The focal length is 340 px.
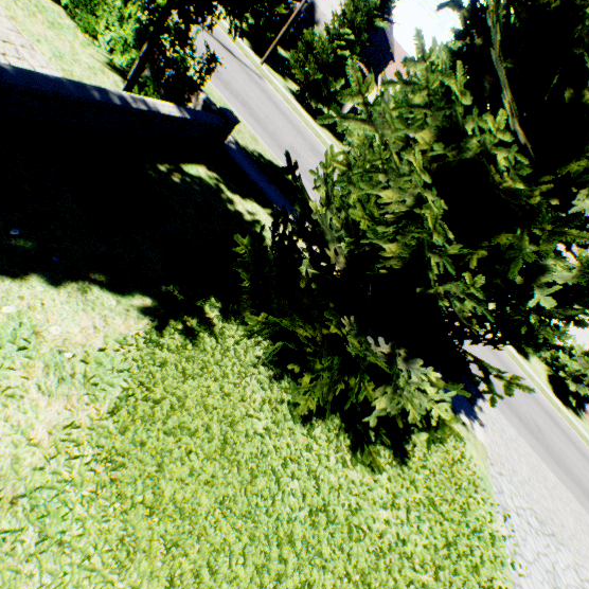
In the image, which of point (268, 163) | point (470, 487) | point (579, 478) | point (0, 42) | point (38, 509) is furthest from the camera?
point (579, 478)

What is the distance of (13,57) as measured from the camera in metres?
5.47

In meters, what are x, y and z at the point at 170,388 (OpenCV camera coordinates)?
(-1.40, 1.05, 3.84)

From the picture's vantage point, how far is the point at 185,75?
23.3 ft

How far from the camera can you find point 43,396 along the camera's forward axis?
305 cm

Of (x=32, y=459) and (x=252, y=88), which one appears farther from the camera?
(x=252, y=88)

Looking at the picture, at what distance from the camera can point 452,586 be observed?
5.15 m

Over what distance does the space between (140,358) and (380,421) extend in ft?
15.3

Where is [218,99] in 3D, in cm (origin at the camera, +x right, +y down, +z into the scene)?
(-254, -658, 1128)

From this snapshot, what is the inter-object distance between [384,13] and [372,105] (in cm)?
2270

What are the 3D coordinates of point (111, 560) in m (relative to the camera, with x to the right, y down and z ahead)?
(-1.44, 2.09, 2.72)

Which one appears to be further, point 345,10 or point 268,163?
point 345,10

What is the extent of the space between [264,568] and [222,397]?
1.78m

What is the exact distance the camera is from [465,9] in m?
3.20

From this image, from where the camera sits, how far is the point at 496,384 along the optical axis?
14.4 metres

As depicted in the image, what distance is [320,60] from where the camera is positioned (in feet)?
71.2

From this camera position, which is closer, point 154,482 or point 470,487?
point 154,482

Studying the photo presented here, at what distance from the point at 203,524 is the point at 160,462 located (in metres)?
0.72

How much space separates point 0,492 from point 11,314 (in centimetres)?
156

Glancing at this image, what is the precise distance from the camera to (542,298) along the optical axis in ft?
11.0

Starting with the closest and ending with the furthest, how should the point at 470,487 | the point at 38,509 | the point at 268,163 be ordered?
the point at 38,509
the point at 470,487
the point at 268,163

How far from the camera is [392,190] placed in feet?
12.1

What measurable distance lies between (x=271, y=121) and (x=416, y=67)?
12.7 metres
